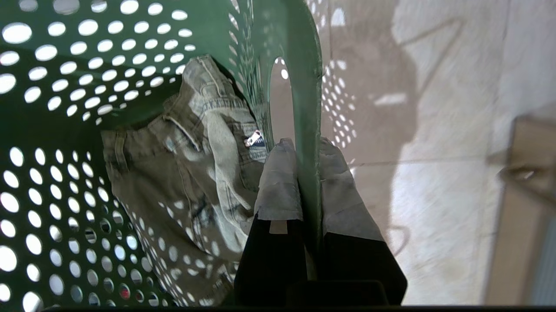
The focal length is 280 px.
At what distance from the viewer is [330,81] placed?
59.6cm

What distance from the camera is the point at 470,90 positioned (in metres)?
0.580

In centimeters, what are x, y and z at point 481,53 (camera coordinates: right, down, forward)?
(41.4, -20.8, 55.6)

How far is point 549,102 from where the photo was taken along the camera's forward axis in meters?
0.568

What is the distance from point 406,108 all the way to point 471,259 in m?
0.433

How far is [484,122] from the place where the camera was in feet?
1.956

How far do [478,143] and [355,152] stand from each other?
0.889 ft

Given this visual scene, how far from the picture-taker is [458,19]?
0.544 m

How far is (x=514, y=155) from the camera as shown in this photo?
600mm

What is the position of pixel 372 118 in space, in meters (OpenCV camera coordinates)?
(0.208, -0.082, 0.614)

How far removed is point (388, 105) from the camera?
1.982 ft

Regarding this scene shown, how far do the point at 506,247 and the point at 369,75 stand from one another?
1.726ft

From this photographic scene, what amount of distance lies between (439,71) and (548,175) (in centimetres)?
28.2

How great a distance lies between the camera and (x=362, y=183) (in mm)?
658

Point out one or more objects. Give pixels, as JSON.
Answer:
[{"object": "laundry", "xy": [182, 182]}]
